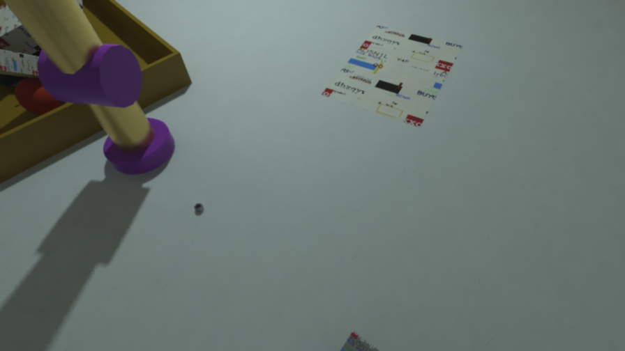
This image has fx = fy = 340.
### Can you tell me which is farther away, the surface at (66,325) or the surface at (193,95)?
surface at (193,95)

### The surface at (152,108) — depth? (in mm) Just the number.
700

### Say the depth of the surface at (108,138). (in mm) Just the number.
605

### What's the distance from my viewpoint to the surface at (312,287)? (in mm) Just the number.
464

